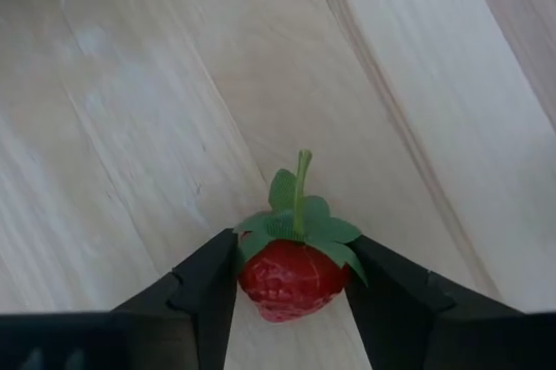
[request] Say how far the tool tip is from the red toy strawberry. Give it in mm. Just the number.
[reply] 31
